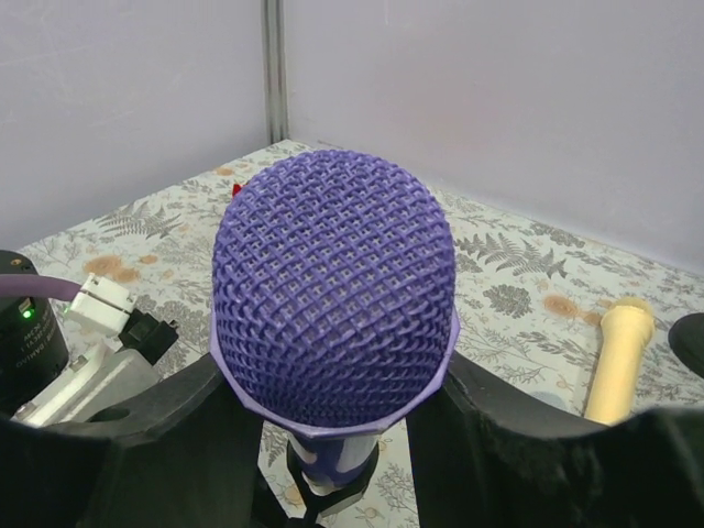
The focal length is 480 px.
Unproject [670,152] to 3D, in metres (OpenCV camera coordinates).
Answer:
(0.403, -0.141, 0.614)

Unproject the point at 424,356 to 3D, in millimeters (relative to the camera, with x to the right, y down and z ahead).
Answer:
(13, 17, 87)

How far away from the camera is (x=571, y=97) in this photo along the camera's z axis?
65.0cm

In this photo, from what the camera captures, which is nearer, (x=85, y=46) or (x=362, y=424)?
(x=362, y=424)

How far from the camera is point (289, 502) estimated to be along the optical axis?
356mm

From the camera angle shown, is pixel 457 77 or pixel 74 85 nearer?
pixel 74 85

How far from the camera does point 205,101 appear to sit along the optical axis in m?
0.816

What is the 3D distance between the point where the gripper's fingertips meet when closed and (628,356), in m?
0.412

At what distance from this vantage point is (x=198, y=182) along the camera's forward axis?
0.784 m

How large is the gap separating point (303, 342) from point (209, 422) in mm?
22

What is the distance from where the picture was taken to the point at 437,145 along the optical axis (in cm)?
79.8

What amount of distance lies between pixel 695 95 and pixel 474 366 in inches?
25.39

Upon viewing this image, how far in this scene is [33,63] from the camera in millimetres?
580

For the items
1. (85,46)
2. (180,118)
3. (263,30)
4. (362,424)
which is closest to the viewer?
(362,424)

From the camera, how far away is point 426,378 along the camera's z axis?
0.090 meters

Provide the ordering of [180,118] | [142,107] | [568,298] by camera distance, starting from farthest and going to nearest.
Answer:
[180,118] → [142,107] → [568,298]

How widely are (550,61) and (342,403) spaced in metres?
0.687

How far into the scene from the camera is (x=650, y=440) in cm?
3.5

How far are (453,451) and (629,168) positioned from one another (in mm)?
691

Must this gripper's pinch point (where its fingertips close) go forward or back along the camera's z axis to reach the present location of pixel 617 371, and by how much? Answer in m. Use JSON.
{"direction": "forward", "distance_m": 0.292}

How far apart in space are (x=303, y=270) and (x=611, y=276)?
0.638 m

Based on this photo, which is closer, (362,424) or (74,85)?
(362,424)

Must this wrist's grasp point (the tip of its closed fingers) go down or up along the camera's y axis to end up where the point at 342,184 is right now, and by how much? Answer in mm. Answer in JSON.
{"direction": "up", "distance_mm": 35}

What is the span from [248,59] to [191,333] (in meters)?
0.575

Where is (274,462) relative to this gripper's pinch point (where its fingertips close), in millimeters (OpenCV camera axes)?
(-57, 141, 232)

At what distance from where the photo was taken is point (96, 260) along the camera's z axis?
0.593 meters

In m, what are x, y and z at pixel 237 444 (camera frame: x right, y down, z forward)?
(-0.025, 0.039, 0.101)
